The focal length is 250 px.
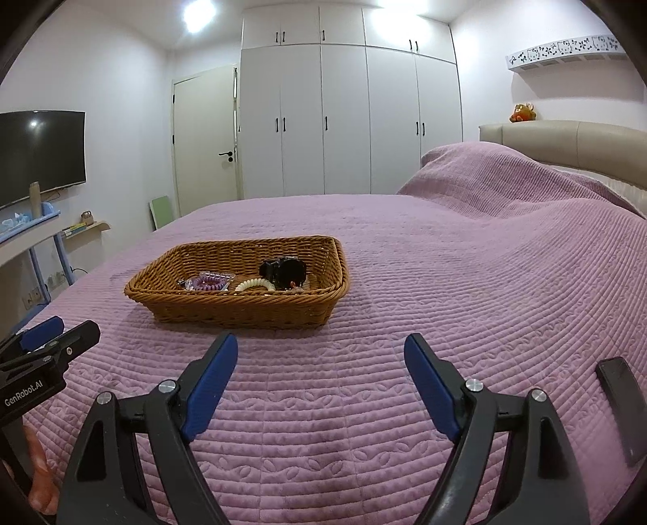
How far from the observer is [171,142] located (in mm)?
2271

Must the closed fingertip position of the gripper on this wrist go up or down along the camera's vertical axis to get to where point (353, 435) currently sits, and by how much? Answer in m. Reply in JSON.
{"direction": "down", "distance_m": 0.090}

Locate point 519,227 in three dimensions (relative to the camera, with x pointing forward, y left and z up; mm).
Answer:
(562, -586, 127)

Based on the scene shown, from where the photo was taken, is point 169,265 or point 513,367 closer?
point 513,367

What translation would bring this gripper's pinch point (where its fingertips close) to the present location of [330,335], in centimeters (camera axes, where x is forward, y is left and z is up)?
(14.7, -0.8, -3.8)

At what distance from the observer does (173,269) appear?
360mm

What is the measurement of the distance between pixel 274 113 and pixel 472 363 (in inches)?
87.55

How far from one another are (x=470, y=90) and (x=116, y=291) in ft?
9.12

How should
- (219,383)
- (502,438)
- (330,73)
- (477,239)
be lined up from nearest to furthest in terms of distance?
1. (219,383)
2. (502,438)
3. (477,239)
4. (330,73)

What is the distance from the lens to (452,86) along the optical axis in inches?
66.90

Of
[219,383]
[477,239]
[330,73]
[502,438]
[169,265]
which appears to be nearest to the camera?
[219,383]

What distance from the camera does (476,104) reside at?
5.165 ft

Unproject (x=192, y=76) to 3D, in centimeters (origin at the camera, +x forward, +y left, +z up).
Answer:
(195.3, 153.0, 227.4)

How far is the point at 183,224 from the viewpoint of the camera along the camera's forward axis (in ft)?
2.85

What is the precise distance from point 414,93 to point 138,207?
2834mm

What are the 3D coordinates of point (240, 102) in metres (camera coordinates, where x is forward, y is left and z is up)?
(1.736, 0.719, 1.469)

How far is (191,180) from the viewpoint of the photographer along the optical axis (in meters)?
2.49

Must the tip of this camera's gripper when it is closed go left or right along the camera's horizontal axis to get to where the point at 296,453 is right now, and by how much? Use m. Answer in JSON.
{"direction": "left", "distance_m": 0.020}

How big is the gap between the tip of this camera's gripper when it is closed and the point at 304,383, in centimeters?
10.7

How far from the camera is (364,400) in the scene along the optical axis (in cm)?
19.1

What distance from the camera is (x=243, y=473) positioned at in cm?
12.4

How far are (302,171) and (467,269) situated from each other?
1883mm

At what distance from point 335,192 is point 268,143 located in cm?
74.2

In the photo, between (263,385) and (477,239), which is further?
(477,239)

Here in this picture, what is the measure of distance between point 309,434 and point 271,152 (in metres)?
2.17

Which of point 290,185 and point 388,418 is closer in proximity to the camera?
point 388,418

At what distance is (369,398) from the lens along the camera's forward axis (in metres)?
0.19
